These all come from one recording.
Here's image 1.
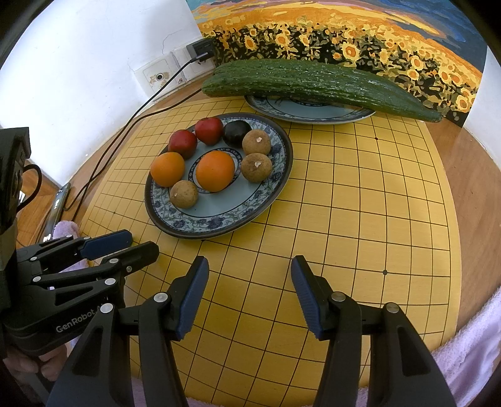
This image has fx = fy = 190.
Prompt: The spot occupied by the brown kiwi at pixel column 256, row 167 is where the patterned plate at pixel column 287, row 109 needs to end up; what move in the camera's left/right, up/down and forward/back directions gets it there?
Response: left by 3.8 cm, down by 8.4 cm, back by 5.5 cm

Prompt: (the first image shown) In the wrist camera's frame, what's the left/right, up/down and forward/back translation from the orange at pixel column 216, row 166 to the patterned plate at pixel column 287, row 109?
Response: right by 6.9 cm, up by 8.2 cm, forward by 5.3 cm

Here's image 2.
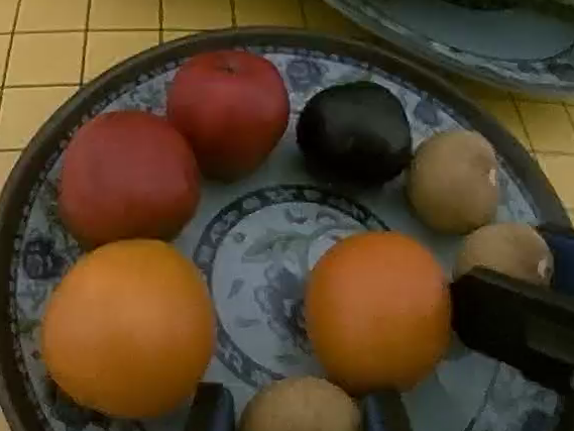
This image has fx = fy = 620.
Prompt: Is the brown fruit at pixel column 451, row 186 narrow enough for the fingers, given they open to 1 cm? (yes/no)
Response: no

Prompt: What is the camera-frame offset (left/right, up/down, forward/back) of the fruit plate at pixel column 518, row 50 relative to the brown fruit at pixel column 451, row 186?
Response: right by 4.4 cm, up by 5.7 cm, forward by 6.1 cm

